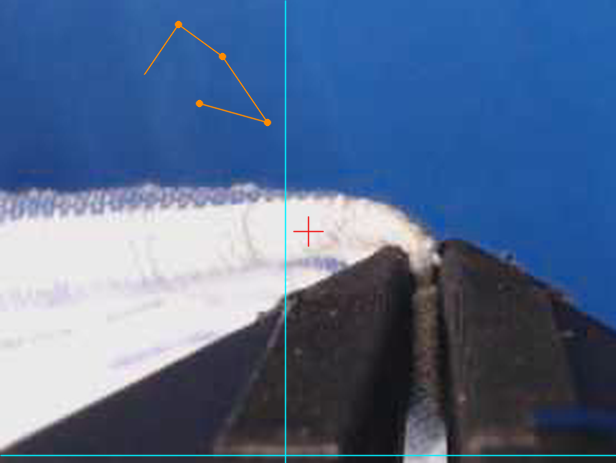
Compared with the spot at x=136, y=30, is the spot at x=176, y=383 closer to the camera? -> Yes.
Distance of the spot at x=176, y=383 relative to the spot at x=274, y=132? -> They're about 17.4 centimeters apart.
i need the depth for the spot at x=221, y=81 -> Looks like 27.6 centimeters.
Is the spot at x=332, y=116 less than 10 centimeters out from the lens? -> No.
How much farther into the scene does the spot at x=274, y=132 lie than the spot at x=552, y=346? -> Around 16.5 centimeters, I think.
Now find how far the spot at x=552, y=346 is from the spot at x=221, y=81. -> Roughly 17.6 centimeters in a straight line.
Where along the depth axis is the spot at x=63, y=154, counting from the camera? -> 27.4 centimeters or so.
